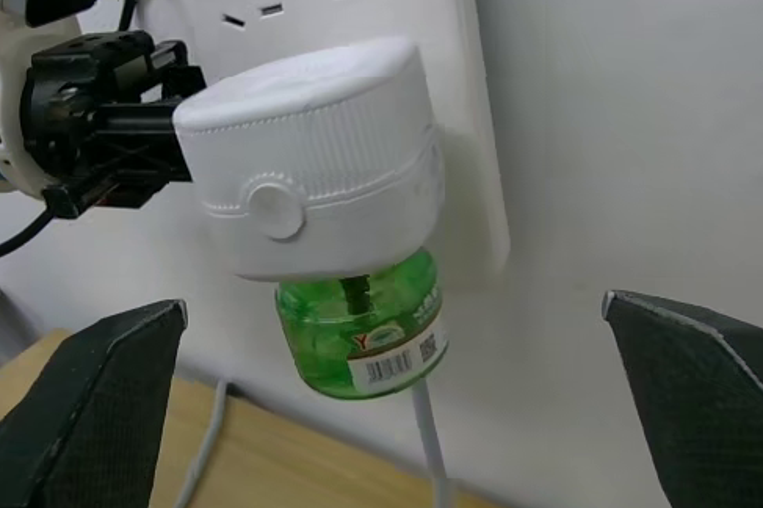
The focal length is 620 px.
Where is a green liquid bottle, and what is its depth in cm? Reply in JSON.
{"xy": [361, 333], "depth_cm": 16.3}
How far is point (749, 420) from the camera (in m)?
0.07
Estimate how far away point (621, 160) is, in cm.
20.6
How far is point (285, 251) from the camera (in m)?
0.14
